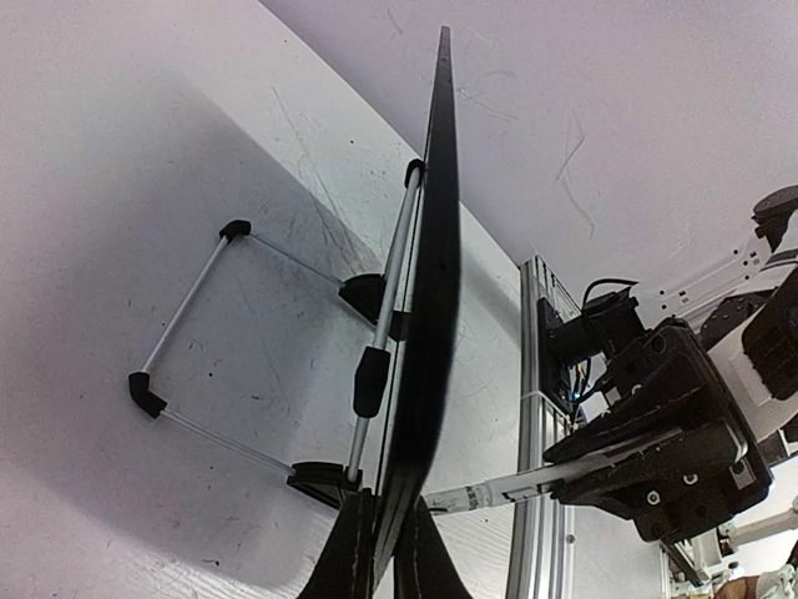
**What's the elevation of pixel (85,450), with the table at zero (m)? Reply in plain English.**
Its height is 0.000 m.

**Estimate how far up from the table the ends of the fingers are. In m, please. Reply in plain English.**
I'd estimate 0.144 m.

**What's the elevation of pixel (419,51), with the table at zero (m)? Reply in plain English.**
Its height is 0.104 m.

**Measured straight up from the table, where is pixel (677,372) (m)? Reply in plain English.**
It's 0.205 m up.

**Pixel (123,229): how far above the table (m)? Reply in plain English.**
It's 0.000 m up.

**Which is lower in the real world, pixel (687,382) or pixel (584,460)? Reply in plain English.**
Pixel (584,460) is lower.

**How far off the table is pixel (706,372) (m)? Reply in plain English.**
It's 0.216 m up.

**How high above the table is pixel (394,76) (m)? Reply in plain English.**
It's 0.050 m up.

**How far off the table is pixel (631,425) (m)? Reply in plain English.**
It's 0.183 m up.

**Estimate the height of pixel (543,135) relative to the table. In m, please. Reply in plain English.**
Its height is 0.163 m.

